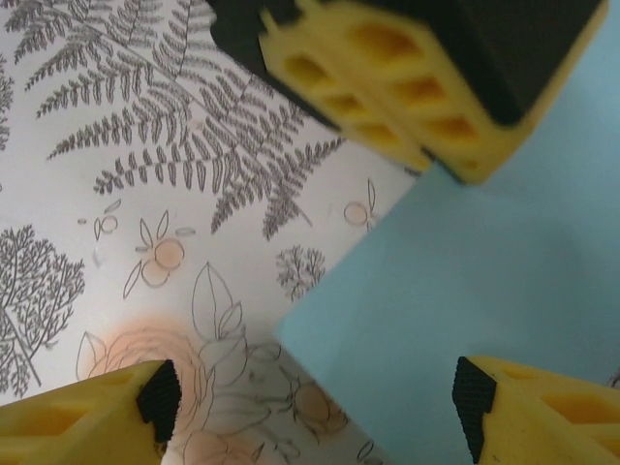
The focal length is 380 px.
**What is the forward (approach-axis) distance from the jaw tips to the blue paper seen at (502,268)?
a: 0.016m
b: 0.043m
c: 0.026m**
b: 0.043m

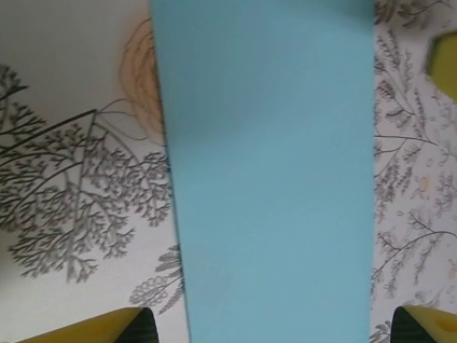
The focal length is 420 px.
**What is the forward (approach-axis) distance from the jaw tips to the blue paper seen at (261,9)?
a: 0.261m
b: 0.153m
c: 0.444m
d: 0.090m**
d: 0.090m

